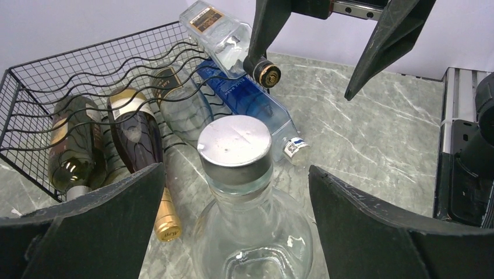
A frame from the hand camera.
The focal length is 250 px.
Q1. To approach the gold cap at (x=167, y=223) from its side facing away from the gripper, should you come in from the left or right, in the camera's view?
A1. Left.

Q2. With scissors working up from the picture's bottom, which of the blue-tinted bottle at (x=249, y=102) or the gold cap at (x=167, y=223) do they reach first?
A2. The gold cap.

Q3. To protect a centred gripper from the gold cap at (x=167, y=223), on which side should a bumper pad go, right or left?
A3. Left.

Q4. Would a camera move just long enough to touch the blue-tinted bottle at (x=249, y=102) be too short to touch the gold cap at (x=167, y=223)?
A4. No.

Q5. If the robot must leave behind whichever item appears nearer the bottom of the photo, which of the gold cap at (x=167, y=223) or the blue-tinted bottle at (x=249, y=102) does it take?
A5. The blue-tinted bottle.

